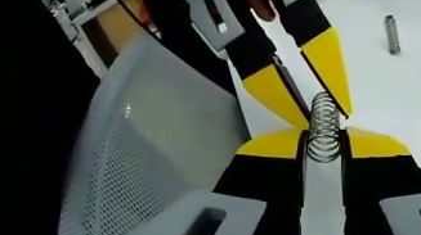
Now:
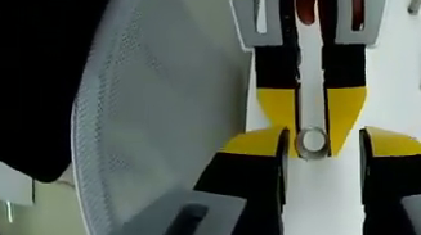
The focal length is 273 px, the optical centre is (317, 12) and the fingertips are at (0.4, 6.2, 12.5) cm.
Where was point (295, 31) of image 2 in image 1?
[258, 27]
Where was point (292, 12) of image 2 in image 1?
[248, 11]
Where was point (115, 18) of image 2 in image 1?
[87, 159]
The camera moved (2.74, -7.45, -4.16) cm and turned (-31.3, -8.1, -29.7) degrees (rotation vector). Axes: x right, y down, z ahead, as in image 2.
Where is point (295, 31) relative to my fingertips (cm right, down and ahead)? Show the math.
In image 1: (258, 27)
Lens distortion: small
Without the rotation = (258, 27) rotated by (31.3, 8.1, 29.7) degrees = (333, -153)
Disparity in y = -153 - 31 = -184 px
Pixels from centre = -153 - 12 = -165 px
Depth = (focal length * move down - pixels from centre * move ahead) / disparity = (273 * (-7.45) - (-165) * (-4.16)) / (-184) = (-2033.85 - 686.4) / (-184) = -2720.25 / (-184) = 14.8 cm
Right of the camera = (x - centre x) * depth / focal length = (295 - 317) * 14.8 / 273 = -1.2 cm
Down from the camera = (y - centre y) * depth / focal length = (31 - 12) * 14.8 / 273 = 1.0 cm
From the fingertips = (right, down, depth) - fingertips = (-1.2, 1.0, 14.8) - (0.4, 6.2, 12.5) = (-1.6, -5.2, 2.3) cm
Would closing now pinch that exact spot? no
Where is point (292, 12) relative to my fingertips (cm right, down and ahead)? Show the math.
In image 1: (248, 11)
Lens distortion: small
Without the rotation = (248, 11) rotated by (31.3, 8.1, 29.7) degrees = (332, -179)
Disparity in y = -179 - 12 = -191 px
Pixels from centre = -179 - 12 = -191 px
Depth = (focal length * move down - pixels from centre * move ahead) / disparity = (273 * (-7.45) - (-191) * (-4.16)) / (-191) = (-2033.85 - 794.56) / (-191) = -2828.41 / (-191) = 14.8 cm
Right of the camera = (x - centre x) * depth / focal length = (292 - 317) * 14.8 / 273 = -1.4 cm
Down from the camera = (y - centre y) * depth / focal length = (12 - 12) * 14.8 / 273 = 0.0 cm
From the fingertips = (right, down, depth) - fingertips = (-1.4, 0.0, 14.8) - (0.4, 6.2, 12.5) = (-1.8, -6.2, 2.3) cm
Would closing now pinch that exact spot? no
